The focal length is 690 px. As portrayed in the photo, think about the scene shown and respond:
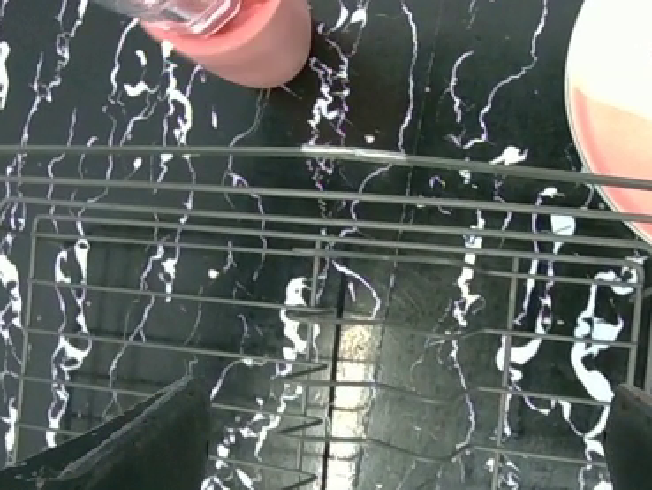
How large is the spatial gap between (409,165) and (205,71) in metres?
0.147

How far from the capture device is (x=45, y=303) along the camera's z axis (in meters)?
0.478

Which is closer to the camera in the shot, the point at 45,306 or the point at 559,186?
the point at 559,186

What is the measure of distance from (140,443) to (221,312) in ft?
1.040

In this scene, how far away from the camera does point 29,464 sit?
10.4cm

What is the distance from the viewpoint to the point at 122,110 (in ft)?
1.549

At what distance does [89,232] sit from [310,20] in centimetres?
19.9

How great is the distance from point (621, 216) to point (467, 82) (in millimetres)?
120

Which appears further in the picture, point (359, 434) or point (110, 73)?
point (110, 73)

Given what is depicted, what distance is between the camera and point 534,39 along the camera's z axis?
0.381 m

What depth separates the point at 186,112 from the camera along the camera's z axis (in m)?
0.455

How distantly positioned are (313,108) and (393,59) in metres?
0.055

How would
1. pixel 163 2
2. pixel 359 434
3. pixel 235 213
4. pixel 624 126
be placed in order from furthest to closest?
pixel 235 213 → pixel 359 434 → pixel 624 126 → pixel 163 2

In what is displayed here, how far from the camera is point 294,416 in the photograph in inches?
15.95

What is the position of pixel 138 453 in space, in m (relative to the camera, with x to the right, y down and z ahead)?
(-0.030, 0.034, 0.114)

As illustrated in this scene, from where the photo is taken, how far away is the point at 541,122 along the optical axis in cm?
37.4

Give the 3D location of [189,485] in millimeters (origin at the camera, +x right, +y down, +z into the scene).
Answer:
(-27, 48, 138)

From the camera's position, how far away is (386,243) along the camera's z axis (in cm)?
39.8

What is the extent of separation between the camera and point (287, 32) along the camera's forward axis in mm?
368

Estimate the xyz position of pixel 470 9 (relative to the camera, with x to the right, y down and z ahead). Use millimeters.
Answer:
(82, -132, 396)

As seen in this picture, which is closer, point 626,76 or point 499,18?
point 626,76

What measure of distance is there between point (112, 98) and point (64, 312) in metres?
0.142

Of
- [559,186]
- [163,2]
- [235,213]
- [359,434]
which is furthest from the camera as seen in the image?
[235,213]
